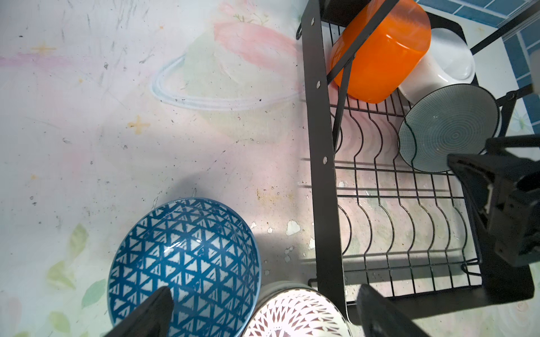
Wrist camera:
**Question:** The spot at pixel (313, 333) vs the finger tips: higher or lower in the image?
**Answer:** Lower.

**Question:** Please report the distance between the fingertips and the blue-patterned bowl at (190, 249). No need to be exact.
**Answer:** 0.13 m.

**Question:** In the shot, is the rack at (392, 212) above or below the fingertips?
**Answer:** Above.

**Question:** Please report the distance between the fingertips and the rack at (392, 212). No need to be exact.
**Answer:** 0.28 m.

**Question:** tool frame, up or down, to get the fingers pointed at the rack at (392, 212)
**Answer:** Down.

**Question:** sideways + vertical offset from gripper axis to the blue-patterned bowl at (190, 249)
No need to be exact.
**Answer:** 0.08 m to the left, then 0.06 m down.

